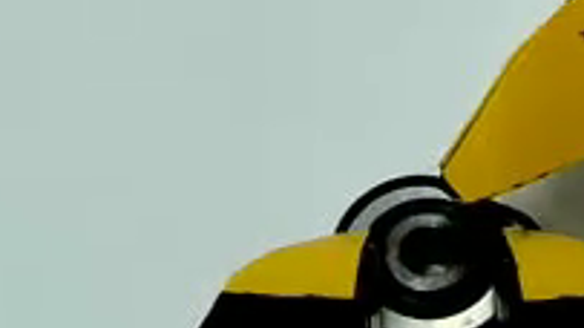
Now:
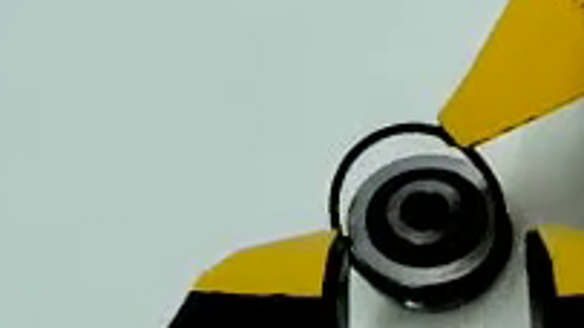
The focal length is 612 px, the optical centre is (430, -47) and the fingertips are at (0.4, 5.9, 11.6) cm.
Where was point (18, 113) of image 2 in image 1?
out of view
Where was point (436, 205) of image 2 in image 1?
[439, 247]
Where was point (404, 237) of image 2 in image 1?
[405, 284]
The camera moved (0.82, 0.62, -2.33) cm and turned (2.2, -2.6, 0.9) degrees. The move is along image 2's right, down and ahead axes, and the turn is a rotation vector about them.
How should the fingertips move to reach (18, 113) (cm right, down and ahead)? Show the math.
Match in image 1: out of view, so can't triangulate
Depth by eye ≈ 20.7 cm
Right of the camera ≈ -17.2 cm
Down from the camera ≈ 6.7 cm
Offset = (right, down, depth) − fingertips = (-17.2, 6.7, 20.7) − (0.4, 5.9, 11.6) = (-17.6, 0.8, 9.1) cm
If I closed now, would that point be between the fingertips? no
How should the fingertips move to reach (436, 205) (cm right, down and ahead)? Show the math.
Match in image 1: (439, 247)
Lens distortion: large, but it has little effect on this depth
Without the rotation = (439, 247) rotated by (-2.2, 2.6, -0.9) degrees = (472, 277)
Disparity in y = 277 − 205 = 72 px
Pixels from centre = 277 − (-47) = 324 px
Depth = (focal length × move down − pixels from centre × move ahead) ÷ disparity = (612 × 0.62 − 324 × (-2.33)) ÷ 72 = (379.44 − (-754.92)) ÷ 72 = 1134.36 ÷ 72 = 15.8 cm
Right of the camera ≈ 0.2 cm
Down from the camera ≈ 6.9 cm
Offset = (right, down, depth) − fingertips = (0.2, 6.9, 15.8) − (0.4, 5.9, 11.6) = (-0.2, 1.0, 4.2) cm
If I closed now, would that point be between the fingertips? no
